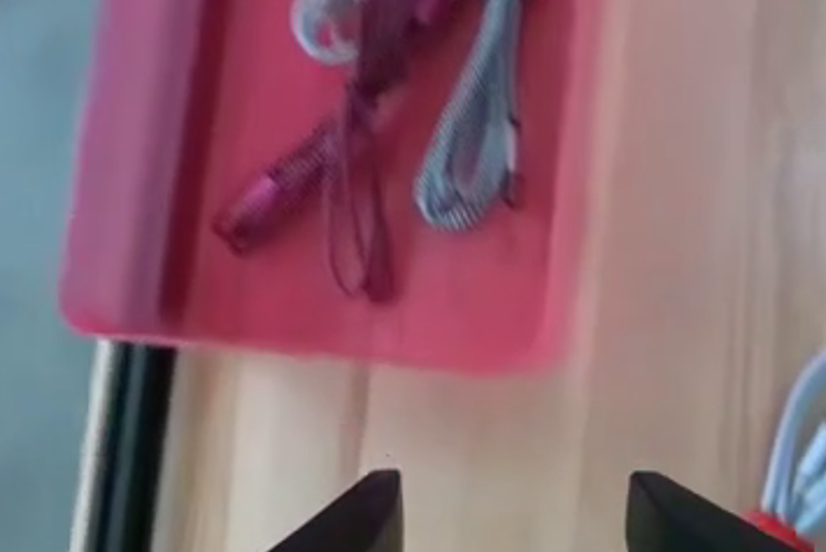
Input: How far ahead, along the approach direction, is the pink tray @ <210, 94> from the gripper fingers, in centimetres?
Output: About 25.8 cm.
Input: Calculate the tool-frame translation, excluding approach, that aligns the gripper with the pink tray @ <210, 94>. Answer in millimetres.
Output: Left: 124 mm; up: 61 mm.
